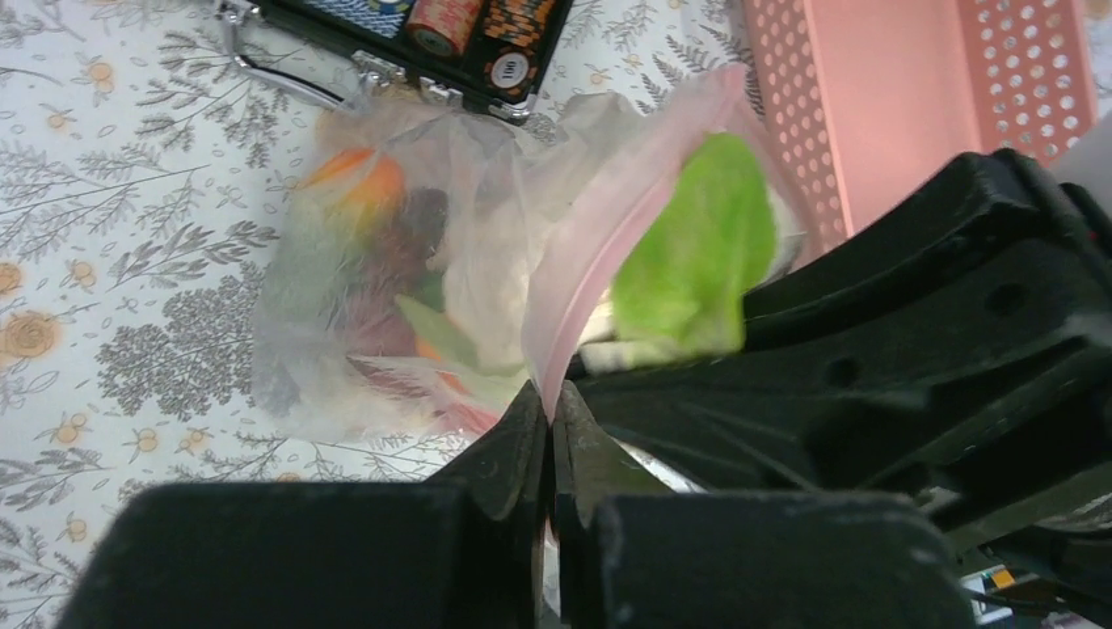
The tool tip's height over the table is 10 inches.
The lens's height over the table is 16 inches.
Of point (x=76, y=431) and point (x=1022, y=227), point (x=1022, y=227) is higher.
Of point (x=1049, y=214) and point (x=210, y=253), point (x=1049, y=214) is higher.
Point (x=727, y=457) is 10 inches above the table.
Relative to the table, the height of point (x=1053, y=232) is 12 inches.
